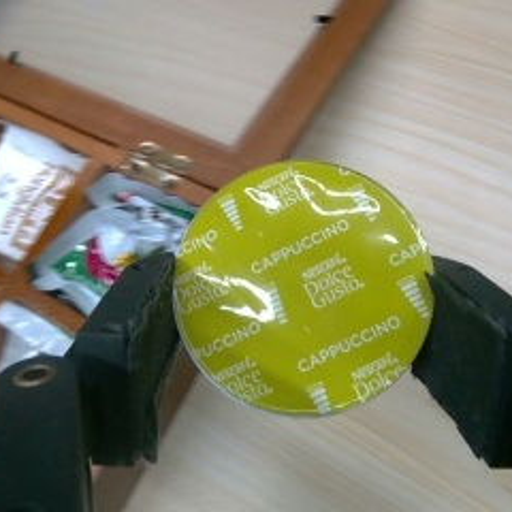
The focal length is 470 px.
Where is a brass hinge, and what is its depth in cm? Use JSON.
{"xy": [154, 165], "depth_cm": 18.3}
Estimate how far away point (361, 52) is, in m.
0.247
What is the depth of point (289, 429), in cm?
19.3
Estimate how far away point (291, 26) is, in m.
0.259
